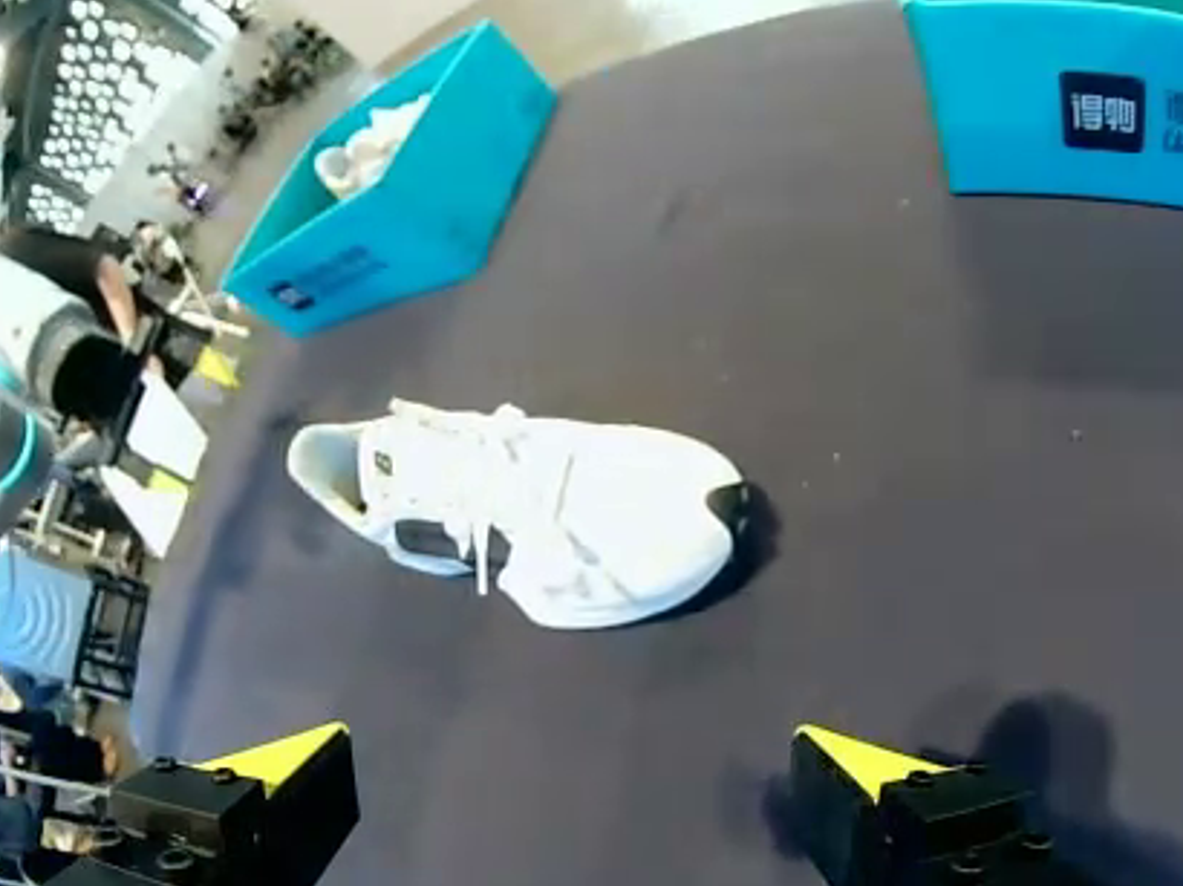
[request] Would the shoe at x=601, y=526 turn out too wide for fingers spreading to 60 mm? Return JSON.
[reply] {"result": true}
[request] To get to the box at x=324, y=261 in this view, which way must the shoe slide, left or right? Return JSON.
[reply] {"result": "left"}
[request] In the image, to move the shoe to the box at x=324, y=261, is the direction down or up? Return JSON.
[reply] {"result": "up"}
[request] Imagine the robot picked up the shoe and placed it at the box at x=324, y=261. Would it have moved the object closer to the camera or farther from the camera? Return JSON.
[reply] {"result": "farther"}
